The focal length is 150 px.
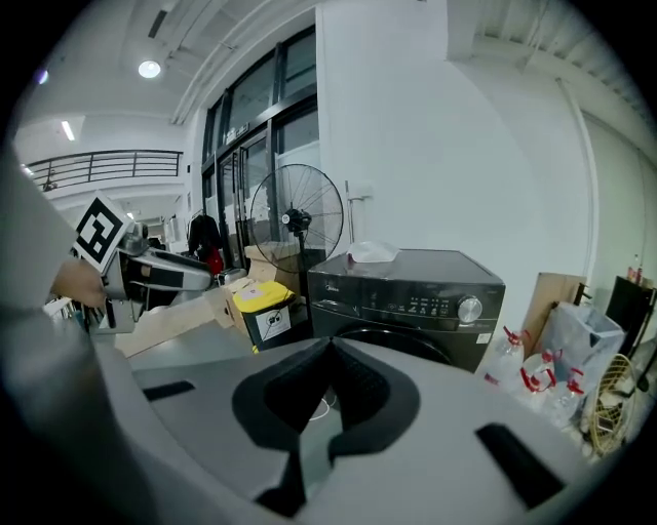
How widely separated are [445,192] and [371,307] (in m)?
0.960

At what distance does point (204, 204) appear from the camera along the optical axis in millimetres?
3146

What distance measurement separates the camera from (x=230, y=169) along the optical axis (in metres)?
2.365

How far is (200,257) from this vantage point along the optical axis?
238.2 cm

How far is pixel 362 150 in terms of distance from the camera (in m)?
1.018

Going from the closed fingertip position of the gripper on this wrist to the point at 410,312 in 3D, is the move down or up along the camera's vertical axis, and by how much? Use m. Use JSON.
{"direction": "down", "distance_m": 0.081}

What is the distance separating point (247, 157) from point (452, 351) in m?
3.154

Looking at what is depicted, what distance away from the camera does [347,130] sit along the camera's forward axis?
1.025 metres

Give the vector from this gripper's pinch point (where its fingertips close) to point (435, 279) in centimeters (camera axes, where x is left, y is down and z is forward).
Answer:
(-27.8, -0.8, 24.7)

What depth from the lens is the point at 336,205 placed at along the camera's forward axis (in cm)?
122.1

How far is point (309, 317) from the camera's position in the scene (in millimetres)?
1382

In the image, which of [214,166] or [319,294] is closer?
[319,294]

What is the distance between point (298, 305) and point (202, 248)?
216.4 centimetres

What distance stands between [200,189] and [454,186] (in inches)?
190.08

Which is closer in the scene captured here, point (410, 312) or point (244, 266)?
point (410, 312)

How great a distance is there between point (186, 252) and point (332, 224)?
375.2 centimetres

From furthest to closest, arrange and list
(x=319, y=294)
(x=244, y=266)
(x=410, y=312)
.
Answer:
(x=244, y=266)
(x=319, y=294)
(x=410, y=312)

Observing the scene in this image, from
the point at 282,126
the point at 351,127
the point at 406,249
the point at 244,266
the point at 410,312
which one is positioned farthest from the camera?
the point at 244,266

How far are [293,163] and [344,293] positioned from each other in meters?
1.902

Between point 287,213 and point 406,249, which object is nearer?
point 406,249

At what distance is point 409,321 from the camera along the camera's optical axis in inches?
15.03

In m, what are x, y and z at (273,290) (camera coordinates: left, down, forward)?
(0.426, 0.216, 1.116)

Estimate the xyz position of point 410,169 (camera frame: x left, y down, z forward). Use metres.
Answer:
(-0.548, -0.636, 0.906)

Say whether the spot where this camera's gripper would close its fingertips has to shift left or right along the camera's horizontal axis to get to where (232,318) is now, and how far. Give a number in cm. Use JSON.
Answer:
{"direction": "left", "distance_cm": 106.3}

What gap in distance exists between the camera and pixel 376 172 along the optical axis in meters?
1.022

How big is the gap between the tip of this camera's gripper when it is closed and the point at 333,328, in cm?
46.3

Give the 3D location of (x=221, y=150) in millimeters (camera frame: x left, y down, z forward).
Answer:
(2183, -2242, 2317)
